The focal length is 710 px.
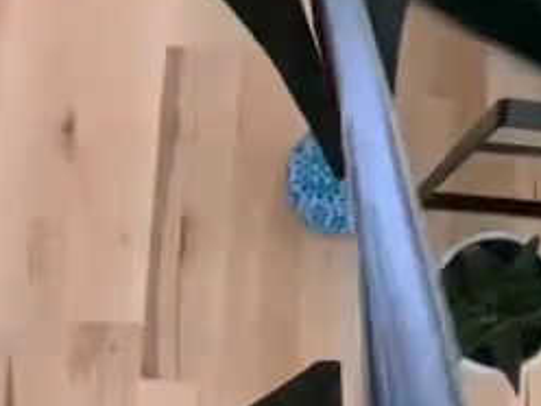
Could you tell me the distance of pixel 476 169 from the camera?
1.422ft

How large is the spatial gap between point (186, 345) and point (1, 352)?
3.92 inches

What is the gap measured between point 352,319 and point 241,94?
0.151 meters

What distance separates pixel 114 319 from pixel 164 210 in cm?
6.8

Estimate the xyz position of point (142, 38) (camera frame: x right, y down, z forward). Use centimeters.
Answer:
(-7.2, -9.6, 45.1)

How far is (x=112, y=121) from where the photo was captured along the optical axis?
0.443m

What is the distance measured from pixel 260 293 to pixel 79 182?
0.121 metres

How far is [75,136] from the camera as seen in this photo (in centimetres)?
44.2

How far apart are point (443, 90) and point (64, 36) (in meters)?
0.227

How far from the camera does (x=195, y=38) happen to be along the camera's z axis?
45.1 centimetres

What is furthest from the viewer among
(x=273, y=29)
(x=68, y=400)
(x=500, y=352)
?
(x=68, y=400)

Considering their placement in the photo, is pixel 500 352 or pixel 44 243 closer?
pixel 500 352

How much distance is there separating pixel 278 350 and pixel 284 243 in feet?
0.207

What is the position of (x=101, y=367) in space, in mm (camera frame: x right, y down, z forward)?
(-93, 94, 419)

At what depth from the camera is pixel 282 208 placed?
43.2cm

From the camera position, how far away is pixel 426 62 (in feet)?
1.461

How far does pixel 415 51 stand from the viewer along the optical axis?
17.59 inches

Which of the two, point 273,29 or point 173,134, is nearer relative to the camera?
point 273,29

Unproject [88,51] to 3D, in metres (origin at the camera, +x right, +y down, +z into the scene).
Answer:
(-0.102, -0.087, 0.451)

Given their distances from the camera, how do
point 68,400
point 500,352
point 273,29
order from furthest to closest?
1. point 68,400
2. point 500,352
3. point 273,29

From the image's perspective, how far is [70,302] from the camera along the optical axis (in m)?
0.426

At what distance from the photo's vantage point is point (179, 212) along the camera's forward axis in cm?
43.3
